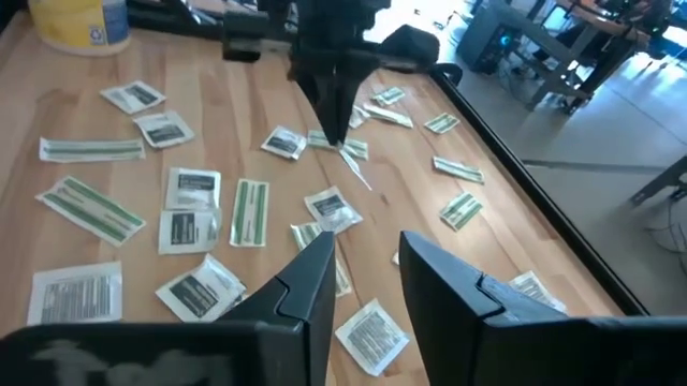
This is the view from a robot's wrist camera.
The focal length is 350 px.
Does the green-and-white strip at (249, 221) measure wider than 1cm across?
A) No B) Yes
B)
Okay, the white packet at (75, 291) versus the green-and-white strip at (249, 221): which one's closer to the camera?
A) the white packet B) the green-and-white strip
A)
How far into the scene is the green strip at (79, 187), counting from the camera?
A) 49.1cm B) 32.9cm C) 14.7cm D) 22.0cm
B)
